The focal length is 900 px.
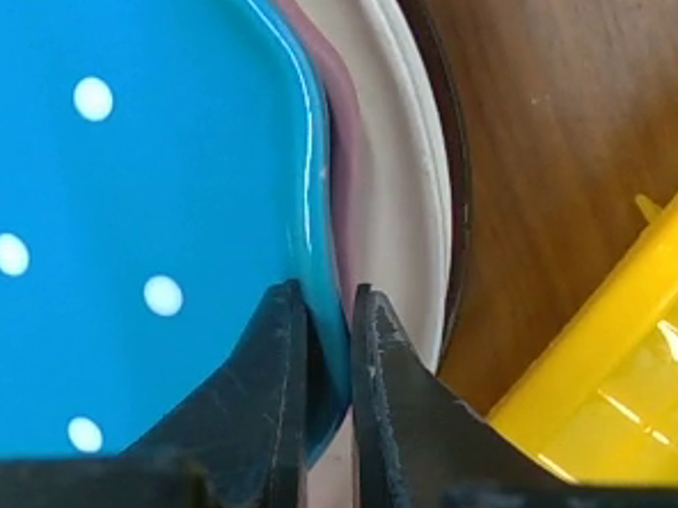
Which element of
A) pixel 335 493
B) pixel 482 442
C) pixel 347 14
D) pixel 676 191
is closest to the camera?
pixel 482 442

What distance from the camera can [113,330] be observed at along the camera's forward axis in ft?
0.546

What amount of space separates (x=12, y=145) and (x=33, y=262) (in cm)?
2.2

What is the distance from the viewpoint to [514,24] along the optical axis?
0.751 feet

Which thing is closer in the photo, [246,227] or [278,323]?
[278,323]

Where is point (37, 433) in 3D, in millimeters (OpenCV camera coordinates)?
(-59, 35, 179)

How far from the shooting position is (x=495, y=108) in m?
0.236

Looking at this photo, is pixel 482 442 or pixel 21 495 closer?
pixel 21 495

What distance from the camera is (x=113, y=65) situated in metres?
0.150

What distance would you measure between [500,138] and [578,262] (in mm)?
40

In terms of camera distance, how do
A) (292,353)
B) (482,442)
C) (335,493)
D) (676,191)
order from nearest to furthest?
(482,442), (292,353), (335,493), (676,191)

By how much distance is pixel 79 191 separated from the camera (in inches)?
6.29

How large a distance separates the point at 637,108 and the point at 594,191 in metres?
0.024

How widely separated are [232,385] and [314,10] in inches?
3.22

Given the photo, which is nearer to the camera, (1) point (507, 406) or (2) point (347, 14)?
(2) point (347, 14)

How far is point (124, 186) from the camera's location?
0.513 feet

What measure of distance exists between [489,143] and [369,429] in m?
0.161

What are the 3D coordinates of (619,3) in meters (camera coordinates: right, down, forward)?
(0.071, -0.063, 0.223)

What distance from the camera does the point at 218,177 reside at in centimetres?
14.9

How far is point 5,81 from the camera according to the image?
15.7 centimetres

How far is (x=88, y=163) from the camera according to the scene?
0.517 ft

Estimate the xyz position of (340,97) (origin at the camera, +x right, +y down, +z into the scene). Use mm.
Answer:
(0, -26, 151)

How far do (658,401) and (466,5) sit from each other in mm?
118
